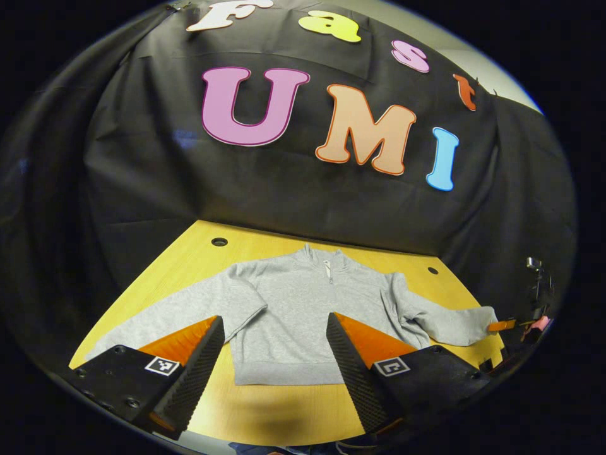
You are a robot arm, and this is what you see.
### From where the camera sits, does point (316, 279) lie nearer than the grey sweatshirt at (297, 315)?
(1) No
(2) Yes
1

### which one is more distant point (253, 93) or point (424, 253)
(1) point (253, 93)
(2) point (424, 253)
2

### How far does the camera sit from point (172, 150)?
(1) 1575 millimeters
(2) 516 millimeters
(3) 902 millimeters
2

